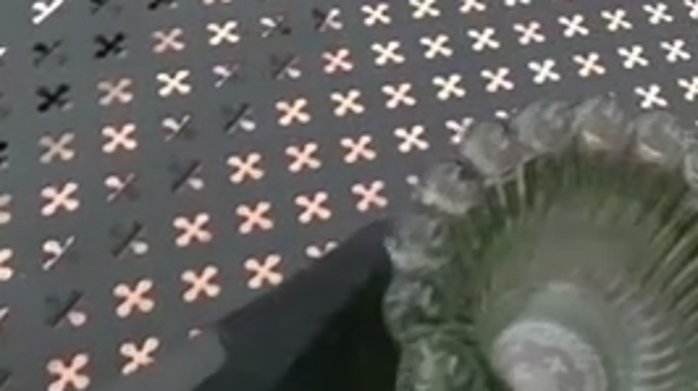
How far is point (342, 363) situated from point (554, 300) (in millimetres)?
34

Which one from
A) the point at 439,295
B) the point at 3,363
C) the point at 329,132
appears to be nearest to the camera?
the point at 439,295

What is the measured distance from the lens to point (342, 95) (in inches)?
7.25

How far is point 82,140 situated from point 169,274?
0.112ft

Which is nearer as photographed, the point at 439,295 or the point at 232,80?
the point at 439,295

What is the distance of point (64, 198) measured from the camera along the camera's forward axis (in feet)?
0.565

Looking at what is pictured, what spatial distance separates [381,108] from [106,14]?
0.204 ft

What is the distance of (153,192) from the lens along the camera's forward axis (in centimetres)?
17.3

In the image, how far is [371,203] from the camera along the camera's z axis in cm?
17.2

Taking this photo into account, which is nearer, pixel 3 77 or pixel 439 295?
pixel 439 295

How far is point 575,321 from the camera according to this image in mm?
103

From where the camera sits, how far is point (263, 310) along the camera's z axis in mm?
84

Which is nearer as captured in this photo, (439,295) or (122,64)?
(439,295)

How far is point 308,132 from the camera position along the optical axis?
0.589 feet

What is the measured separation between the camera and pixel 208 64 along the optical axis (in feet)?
0.613

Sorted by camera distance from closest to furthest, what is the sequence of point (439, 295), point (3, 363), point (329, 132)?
point (439, 295) < point (3, 363) < point (329, 132)

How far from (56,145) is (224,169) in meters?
0.032

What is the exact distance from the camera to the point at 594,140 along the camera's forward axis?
0.310 feet

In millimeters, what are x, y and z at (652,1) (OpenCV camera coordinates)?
(75, -48, 199)

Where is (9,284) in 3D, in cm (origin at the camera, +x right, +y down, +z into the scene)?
(-5.7, 1.5, 16.4)

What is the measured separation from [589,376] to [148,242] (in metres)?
0.095

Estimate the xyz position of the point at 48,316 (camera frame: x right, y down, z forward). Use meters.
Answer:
(-0.050, 0.020, 0.161)

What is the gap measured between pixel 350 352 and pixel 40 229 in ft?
0.330
